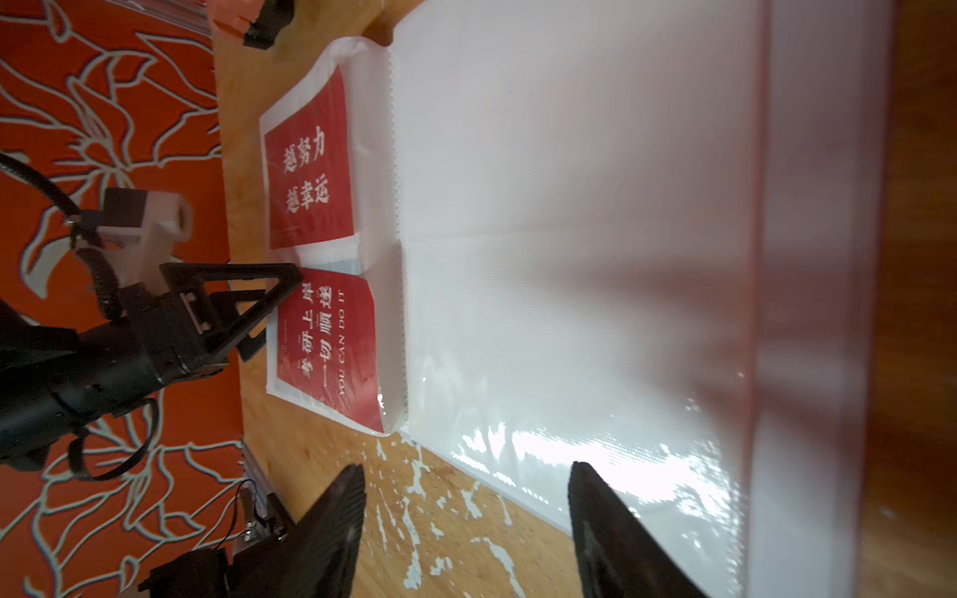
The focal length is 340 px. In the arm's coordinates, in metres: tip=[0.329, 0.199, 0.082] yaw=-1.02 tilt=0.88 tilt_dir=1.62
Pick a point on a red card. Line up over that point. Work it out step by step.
Red card: at (327, 316)
Going straight down, the gripper lands at: (585, 415)
Error right in the image ~ -0.193 m
Error up in the image ~ 0.020 m
Image right, in the arm's axes = (cos(yaw), sin(yaw)) = (cos(-1.02), sin(-1.02)) = (0.523, -0.852)
Image up, in the arm's axes = (-sin(yaw), cos(yaw)) = (0.852, 0.523)
Move = error right * image right + error up * image up = -0.193 * (0.523, -0.852) + 0.020 * (0.852, 0.523) = (-0.084, 0.175) m
Target = tip + move = (0.329, 0.199) + (-0.084, 0.175) = (0.245, 0.374) m
Length of the move = sqrt((-0.084)**2 + 0.175**2) = 0.194 m
Lined up already (within 0.02 m)? 0.194 >= 0.02, so no
